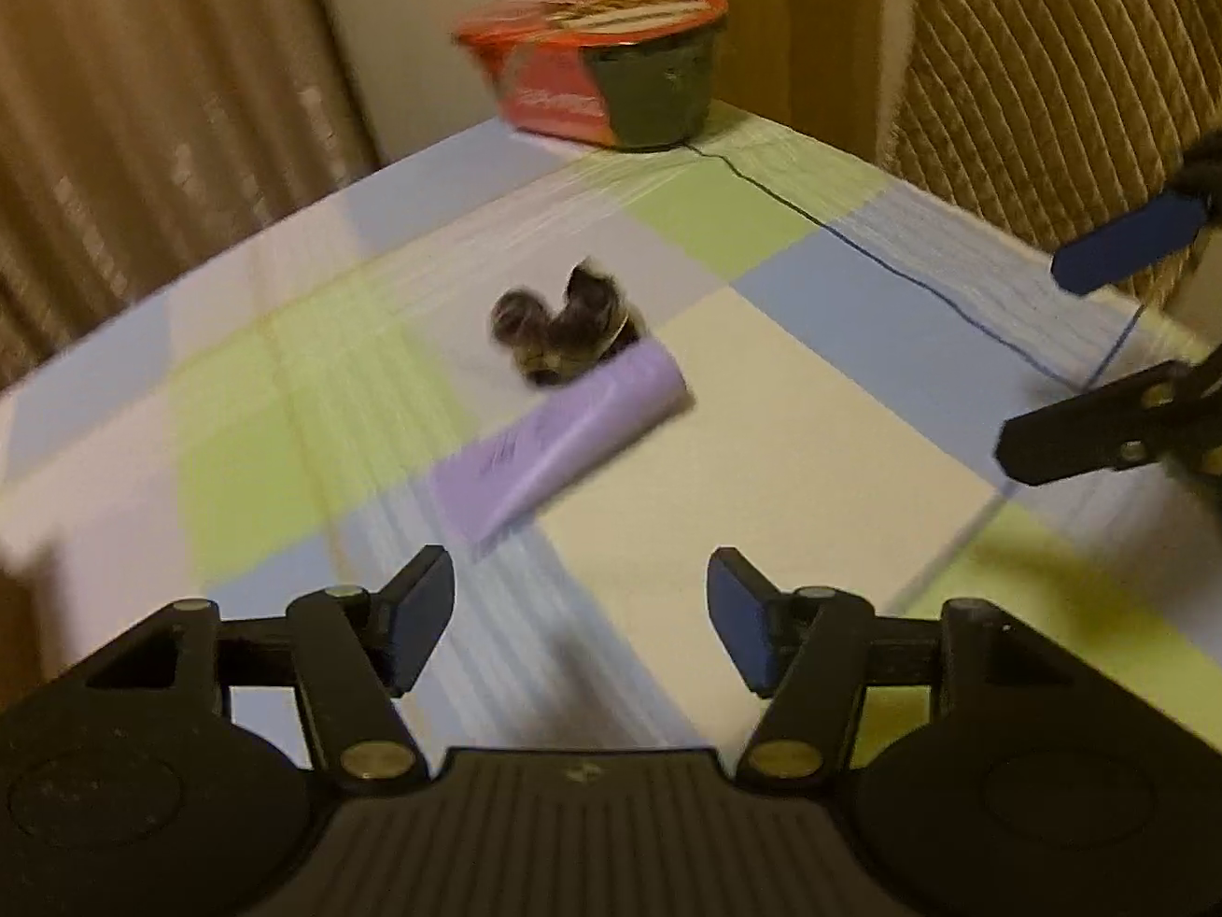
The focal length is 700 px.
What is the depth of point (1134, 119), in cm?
49.4
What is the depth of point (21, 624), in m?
0.241
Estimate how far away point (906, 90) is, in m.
0.740
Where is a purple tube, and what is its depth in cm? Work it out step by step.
Pixel: (510, 472)
Edges: (443, 514), (675, 363)
Size in the image = √((675 − 443)² + (514 − 363)²) = 277 px
Physical size ≈ 11.1 cm
Distance = focal length × physical size ÷ size in the image = 700 × 11.1 ÷ 277 = 28.1 cm
